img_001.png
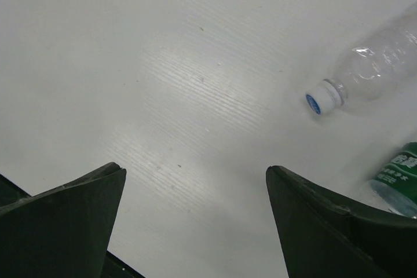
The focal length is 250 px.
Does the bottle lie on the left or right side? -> Right.
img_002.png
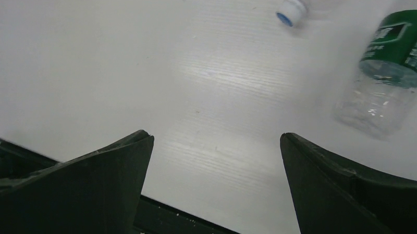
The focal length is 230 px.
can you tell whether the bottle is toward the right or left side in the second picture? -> Right.
